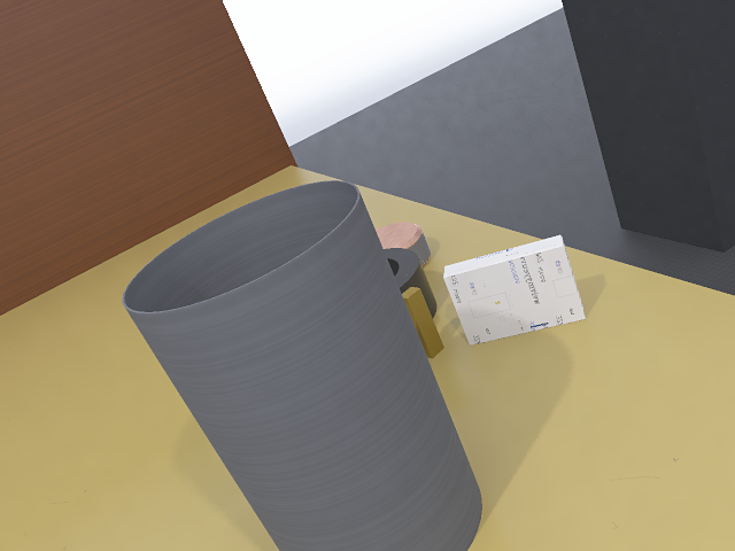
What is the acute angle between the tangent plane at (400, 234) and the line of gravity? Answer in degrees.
90 degrees

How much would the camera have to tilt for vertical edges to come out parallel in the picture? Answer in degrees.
23 degrees

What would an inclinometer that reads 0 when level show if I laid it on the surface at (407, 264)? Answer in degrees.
0 degrees

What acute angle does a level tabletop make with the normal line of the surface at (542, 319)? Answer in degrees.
0 degrees

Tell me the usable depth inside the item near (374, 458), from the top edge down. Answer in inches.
7.5 inches

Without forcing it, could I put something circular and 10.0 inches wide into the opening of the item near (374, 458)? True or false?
false

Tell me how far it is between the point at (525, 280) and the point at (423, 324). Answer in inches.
3.4 inches

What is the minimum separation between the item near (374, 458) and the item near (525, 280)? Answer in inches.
4.5 inches

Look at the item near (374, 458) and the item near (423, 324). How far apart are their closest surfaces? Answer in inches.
4.0 inches

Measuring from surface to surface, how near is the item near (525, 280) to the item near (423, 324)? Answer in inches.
0.8 inches

